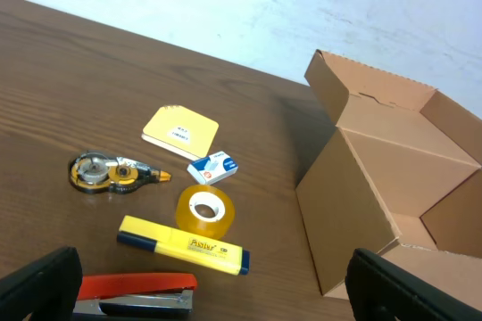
Q1. With the least rotation, the arm should get the red stapler off the edge of the image. Should the camera yaw right or left?
A1. Right.

Q2. Suppose a half-photo thumbnail must include the red stapler. Which half, right or left, should it show?
A2. Left.

